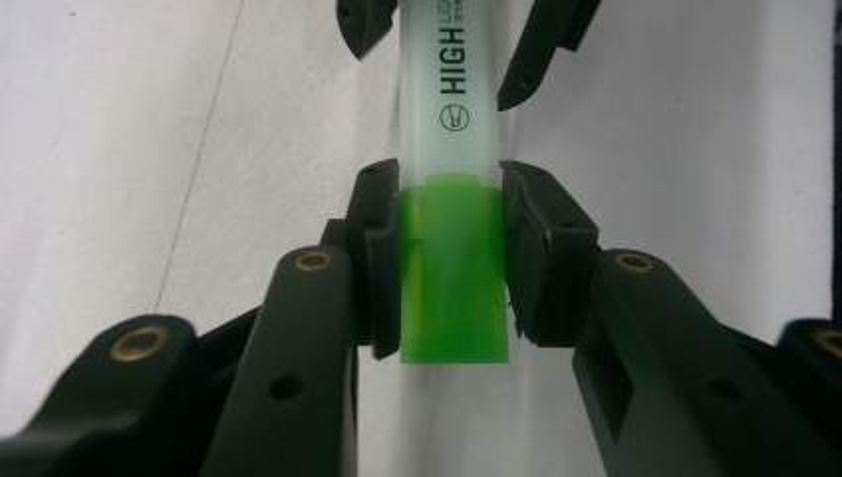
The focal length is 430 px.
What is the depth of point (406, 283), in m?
0.090
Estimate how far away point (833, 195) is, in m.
0.134
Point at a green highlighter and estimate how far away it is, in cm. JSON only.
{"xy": [451, 207], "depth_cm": 9.0}
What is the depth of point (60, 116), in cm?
15.2
